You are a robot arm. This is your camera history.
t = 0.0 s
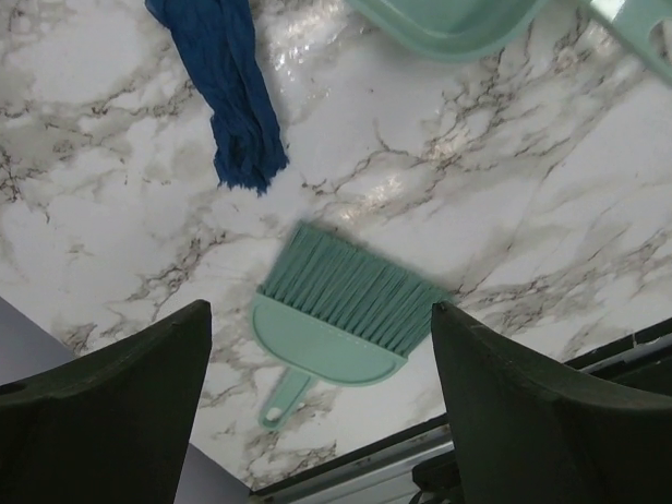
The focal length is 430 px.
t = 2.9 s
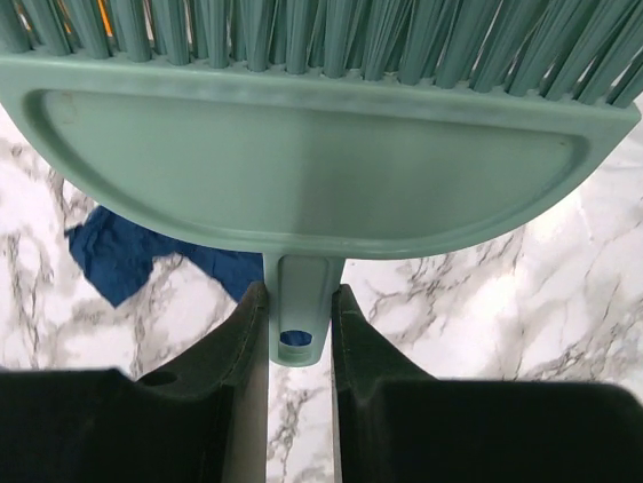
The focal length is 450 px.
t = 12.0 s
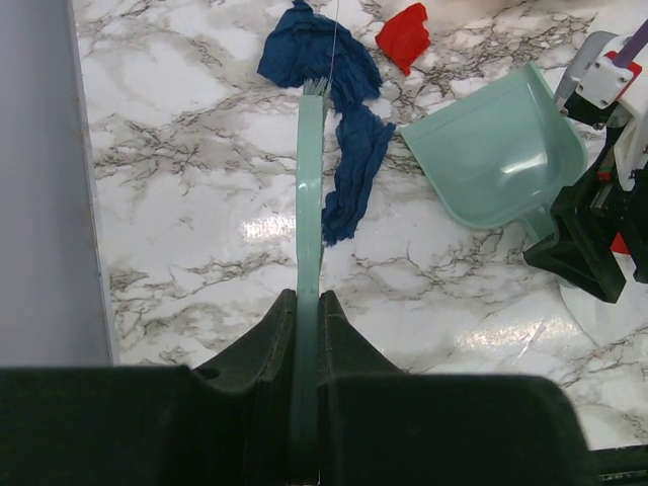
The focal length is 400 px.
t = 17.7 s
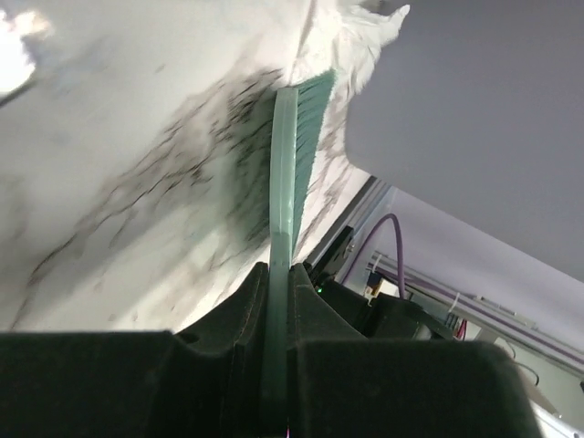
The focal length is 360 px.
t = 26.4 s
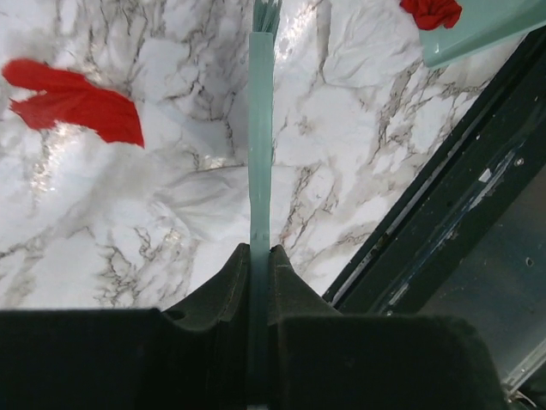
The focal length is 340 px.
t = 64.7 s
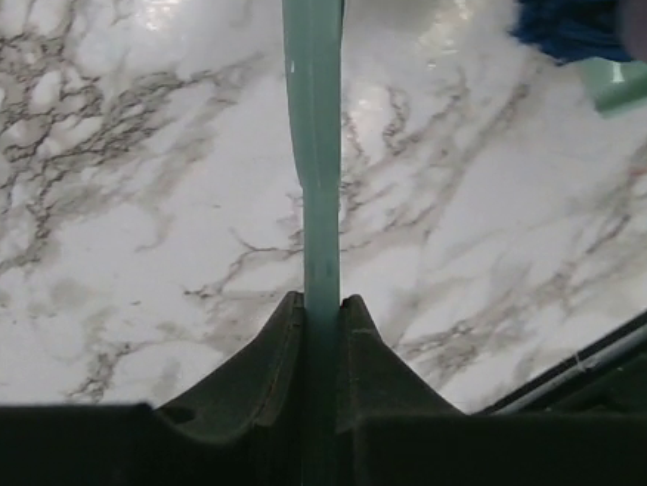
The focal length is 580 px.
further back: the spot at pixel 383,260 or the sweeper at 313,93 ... the spot at pixel 383,260
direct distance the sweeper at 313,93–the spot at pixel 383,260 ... 8.5 inches
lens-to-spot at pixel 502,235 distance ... 12.3 inches
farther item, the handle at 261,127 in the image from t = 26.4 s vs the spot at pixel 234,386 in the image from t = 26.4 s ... the handle at 261,127 in the image from t = 26.4 s
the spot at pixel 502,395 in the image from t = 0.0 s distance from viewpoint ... 3.4 inches
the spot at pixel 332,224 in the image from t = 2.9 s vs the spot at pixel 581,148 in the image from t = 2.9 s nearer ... the spot at pixel 581,148 in the image from t = 2.9 s
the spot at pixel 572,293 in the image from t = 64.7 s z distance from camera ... 13.3 inches
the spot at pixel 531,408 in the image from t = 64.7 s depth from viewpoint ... 16.2 inches
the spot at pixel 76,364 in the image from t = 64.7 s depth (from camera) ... 15.3 inches
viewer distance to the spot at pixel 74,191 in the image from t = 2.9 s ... 15.3 inches
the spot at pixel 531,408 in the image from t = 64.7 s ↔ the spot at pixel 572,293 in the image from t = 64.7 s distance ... 4.5 inches
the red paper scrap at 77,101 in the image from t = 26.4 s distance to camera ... 8.7 inches
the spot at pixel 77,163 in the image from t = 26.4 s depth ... 9.5 inches
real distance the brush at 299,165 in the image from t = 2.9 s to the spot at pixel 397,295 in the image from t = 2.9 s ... 9.9 inches
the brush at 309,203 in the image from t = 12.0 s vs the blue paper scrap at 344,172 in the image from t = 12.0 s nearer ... the brush
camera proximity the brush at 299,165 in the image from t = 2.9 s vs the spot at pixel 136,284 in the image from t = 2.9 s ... the brush at 299,165 in the image from t = 2.9 s
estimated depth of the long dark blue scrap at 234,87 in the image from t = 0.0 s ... 8.5 inches
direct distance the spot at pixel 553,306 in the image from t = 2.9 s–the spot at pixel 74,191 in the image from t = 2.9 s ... 15.5 inches
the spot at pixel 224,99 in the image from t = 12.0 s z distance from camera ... 15.5 inches
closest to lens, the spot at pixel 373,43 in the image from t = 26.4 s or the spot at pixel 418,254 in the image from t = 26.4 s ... the spot at pixel 373,43 in the image from t = 26.4 s
